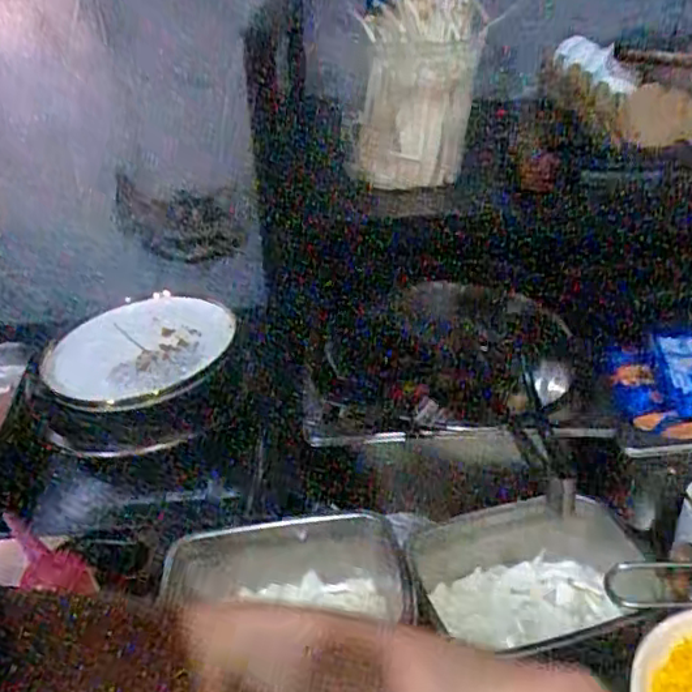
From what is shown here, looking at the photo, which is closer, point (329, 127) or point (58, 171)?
point (329, 127)

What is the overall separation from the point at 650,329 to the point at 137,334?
0.565 metres

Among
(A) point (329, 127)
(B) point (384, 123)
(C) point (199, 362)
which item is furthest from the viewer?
(C) point (199, 362)

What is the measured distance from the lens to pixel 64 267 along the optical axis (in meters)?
0.983

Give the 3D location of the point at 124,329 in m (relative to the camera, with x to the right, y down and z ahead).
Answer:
(-0.259, -0.019, 0.858)

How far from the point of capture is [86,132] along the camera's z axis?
0.918m

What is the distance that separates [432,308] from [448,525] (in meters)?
0.276

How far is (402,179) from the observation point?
600 mm

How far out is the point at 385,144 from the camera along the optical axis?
57.3 cm

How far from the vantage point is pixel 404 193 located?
0.611m

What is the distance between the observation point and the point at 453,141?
20.94 inches

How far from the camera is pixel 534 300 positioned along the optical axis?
2.529ft

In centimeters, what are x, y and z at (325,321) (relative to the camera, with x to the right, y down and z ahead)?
(-2.5, -2.9, 88.9)

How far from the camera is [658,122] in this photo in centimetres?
62.2

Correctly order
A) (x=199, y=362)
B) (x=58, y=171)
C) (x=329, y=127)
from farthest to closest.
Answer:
(x=58, y=171), (x=199, y=362), (x=329, y=127)

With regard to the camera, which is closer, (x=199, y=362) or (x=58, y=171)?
(x=199, y=362)

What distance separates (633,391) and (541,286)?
0.458 feet

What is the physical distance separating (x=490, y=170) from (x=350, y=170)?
12.6 centimetres

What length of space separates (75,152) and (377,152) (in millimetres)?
519

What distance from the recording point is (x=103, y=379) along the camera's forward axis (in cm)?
75.7

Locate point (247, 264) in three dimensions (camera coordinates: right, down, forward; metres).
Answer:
(-0.120, -0.099, 0.893)

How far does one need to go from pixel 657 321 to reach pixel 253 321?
477 millimetres

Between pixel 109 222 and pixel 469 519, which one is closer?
pixel 469 519
